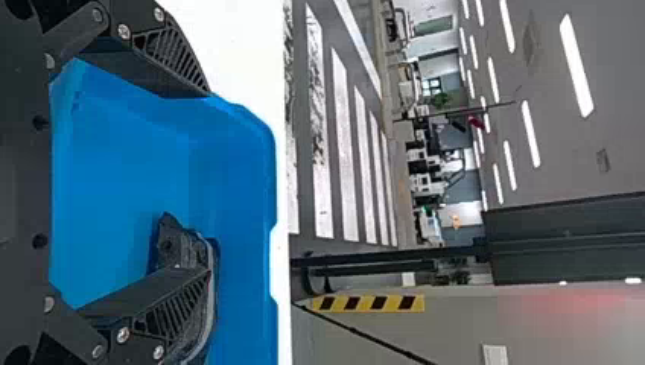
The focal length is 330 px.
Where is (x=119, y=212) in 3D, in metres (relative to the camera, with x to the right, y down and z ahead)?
(-0.179, 0.027, 0.283)

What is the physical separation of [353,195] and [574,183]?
2864mm

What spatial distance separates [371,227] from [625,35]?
332.9 centimetres

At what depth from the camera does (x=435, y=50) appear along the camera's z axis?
7793 millimetres

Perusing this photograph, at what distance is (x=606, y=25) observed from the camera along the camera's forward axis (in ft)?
10.95

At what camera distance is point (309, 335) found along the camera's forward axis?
2.25m

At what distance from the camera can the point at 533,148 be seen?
5.42 metres

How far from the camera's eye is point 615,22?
125.69 inches

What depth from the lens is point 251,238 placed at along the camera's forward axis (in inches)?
14.66

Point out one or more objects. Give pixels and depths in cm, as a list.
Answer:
- packet (175,247): 29.1 cm

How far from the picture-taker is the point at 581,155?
3.95 metres

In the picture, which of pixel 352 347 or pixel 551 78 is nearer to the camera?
pixel 352 347

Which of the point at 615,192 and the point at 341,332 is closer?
the point at 341,332

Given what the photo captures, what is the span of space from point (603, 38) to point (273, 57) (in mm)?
4232

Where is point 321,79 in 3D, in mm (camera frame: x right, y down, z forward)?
(-54, -1045, 3400)

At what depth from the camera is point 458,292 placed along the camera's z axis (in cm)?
216.8

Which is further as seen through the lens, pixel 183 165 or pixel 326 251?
pixel 326 251

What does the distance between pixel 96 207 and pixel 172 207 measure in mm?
80
